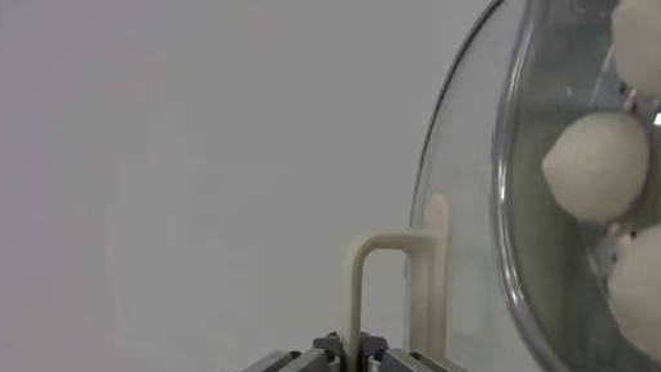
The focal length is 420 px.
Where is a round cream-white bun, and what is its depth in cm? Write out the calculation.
Location: (595, 162)
Endpoints: (561, 134), (640, 193)
Span in the image = sqrt((640 - 561)**2 + (193 - 134)**2) = 99 px
Real span ~ 6.5 cm
Distance from the camera = focal length * real span / span in the image = 420 * 6.5 / 99 = 27.6 cm
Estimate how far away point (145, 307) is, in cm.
54.8
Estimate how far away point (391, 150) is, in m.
0.530
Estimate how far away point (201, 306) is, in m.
0.543
